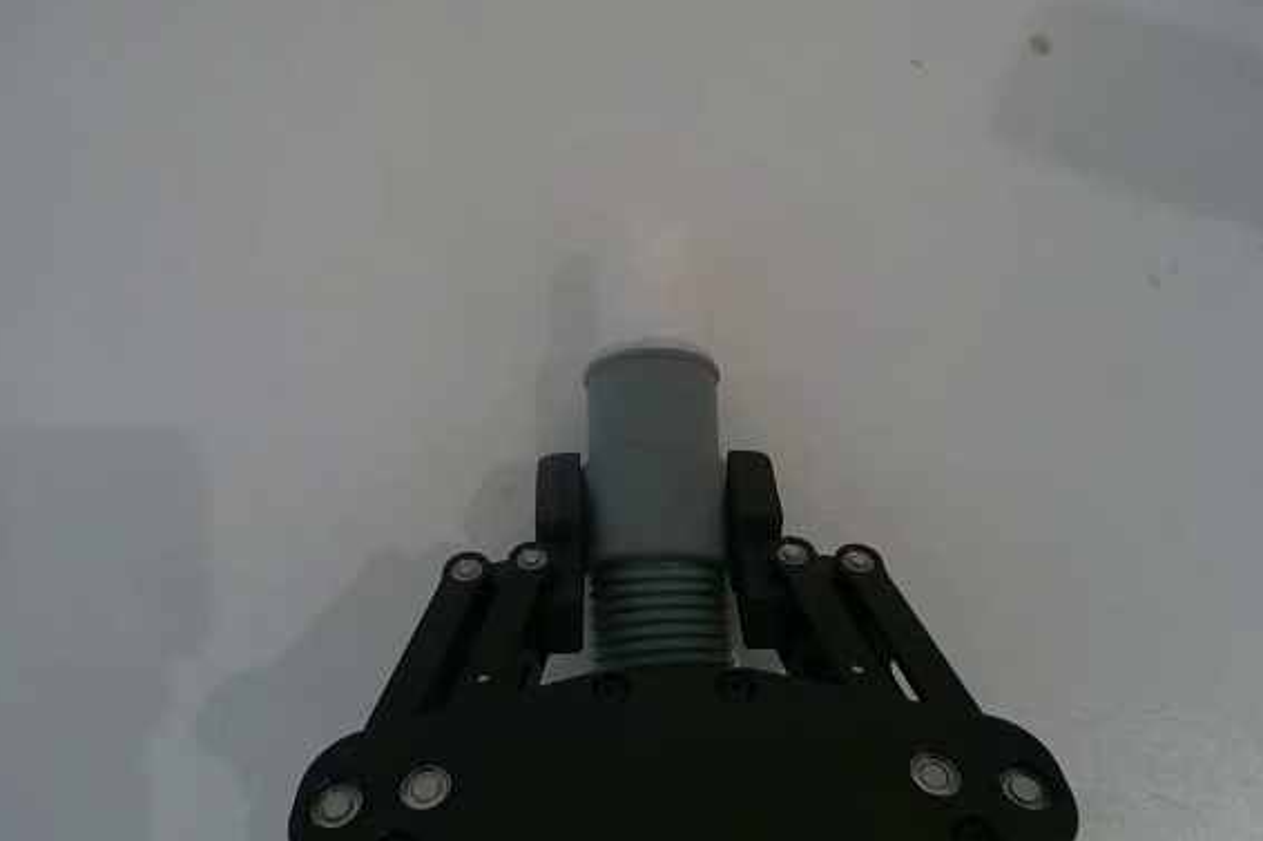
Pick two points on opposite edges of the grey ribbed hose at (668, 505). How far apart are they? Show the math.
True size ≈ 2.4 cm
Edges: (591, 509), (720, 503)
Apparent size = √((720 - 591)² + (509 - 503)²) = 129 px
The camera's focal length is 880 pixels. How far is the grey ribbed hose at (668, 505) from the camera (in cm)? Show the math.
Distance = focal length × true size / apparent size = 880 × 2.4 / 129 = 16.4 cm
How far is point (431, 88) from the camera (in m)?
0.251
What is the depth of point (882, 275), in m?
0.216
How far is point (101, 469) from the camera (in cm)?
20.8
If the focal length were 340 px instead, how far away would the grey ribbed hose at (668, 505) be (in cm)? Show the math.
Distance = focal length × true size / apparent size = 340 × 2.4 / 129 = 6.3 cm
